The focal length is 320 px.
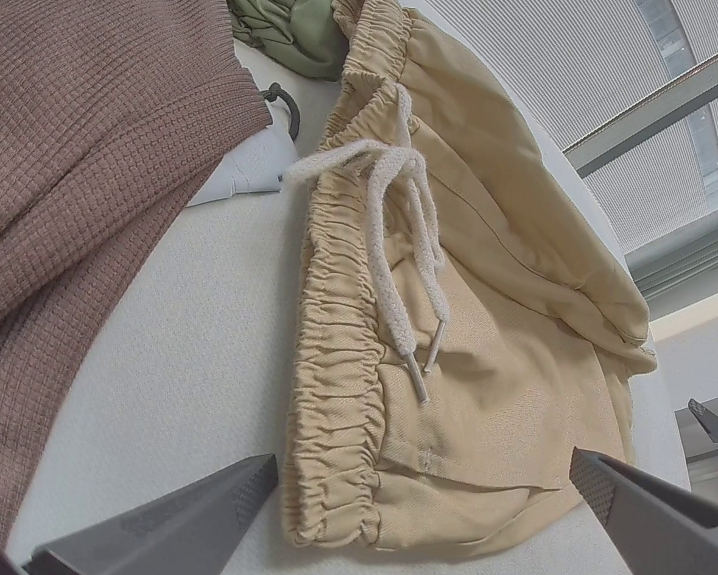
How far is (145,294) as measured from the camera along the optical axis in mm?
91

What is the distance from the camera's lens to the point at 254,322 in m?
0.108

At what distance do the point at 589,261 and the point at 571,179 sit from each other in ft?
2.700

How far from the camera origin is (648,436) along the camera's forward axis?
0.333 meters

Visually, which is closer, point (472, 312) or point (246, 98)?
point (246, 98)

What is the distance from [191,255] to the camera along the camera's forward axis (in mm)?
104

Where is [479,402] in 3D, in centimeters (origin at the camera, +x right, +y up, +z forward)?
(6.0, -5.9, 14.5)

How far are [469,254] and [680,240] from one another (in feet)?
6.324

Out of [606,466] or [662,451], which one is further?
[662,451]

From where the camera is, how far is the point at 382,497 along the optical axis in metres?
0.091

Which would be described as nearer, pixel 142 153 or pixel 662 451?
pixel 142 153

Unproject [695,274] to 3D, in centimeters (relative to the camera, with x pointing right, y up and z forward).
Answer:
(199.7, 10.2, 123.4)

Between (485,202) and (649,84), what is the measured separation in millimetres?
1492

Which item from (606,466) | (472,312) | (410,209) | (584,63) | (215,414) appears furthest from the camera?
(584,63)

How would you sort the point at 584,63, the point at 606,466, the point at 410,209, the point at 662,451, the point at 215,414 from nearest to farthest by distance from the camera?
the point at 606,466 < the point at 215,414 < the point at 410,209 < the point at 662,451 < the point at 584,63

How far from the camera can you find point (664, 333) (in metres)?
1.347

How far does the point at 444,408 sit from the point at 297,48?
0.225 meters

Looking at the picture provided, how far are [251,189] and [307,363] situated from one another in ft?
0.247

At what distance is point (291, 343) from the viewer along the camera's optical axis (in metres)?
0.113

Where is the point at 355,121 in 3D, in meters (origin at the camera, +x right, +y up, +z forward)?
(-0.003, 0.068, 0.121)

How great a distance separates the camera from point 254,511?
7.8 cm

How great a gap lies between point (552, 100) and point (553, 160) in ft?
1.904

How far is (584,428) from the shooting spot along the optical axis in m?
0.199
